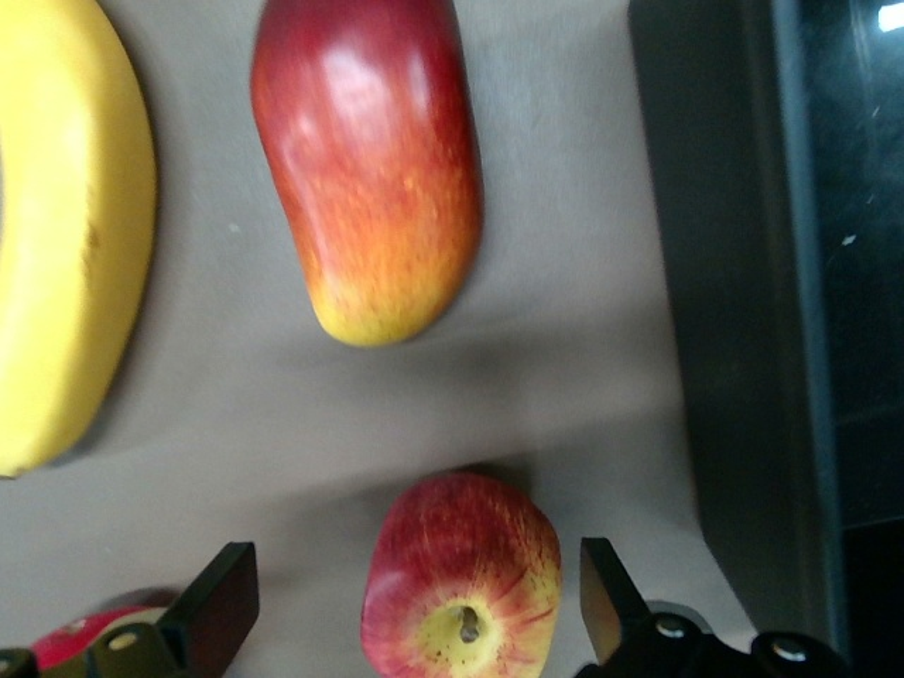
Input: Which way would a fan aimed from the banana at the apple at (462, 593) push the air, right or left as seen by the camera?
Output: Right
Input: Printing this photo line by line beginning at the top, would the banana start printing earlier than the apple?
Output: Yes
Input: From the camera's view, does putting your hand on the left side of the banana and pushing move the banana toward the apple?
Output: Yes
